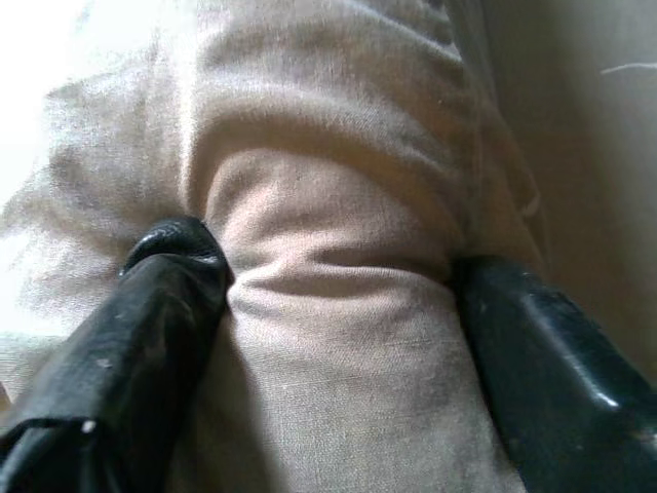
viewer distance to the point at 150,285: 7.1 centimeters
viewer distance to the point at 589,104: 17.9 centimeters
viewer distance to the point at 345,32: 7.8 centimeters
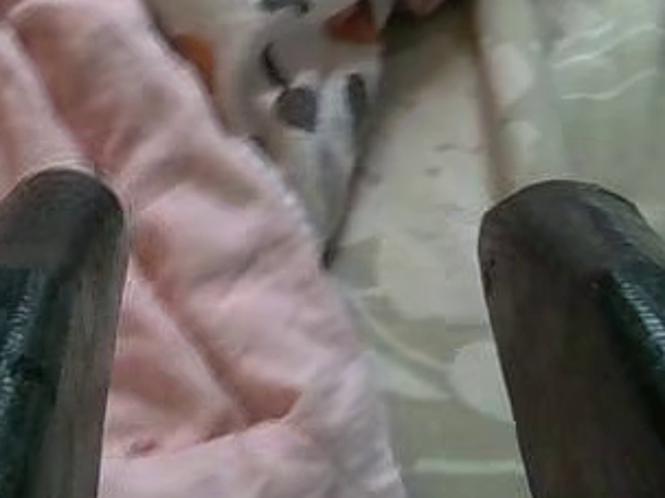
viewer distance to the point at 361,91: 30.3 centimeters
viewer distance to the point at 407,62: 33.4 centimeters
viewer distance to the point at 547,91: 31.7 centimeters
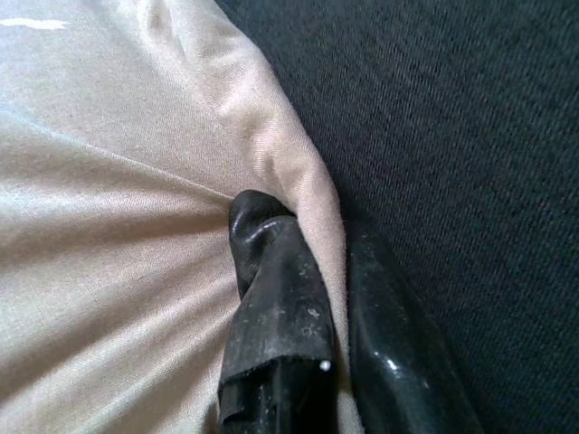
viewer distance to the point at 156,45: 11.3 centimeters
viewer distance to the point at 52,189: 9.3 centimeters
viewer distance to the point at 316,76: 10.1 centimeters
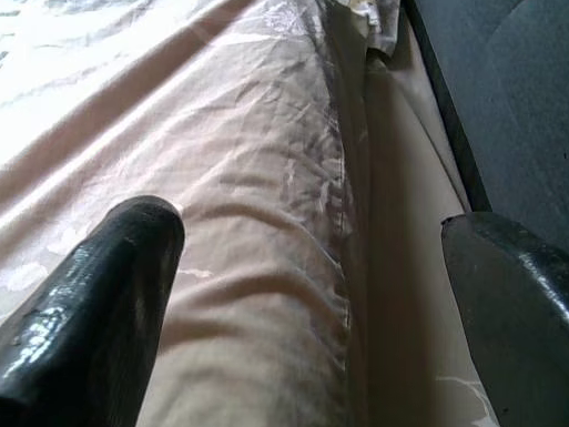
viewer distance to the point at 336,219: 29.5 centimeters
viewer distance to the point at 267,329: 22.0 centimeters
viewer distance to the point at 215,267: 24.4 centimeters
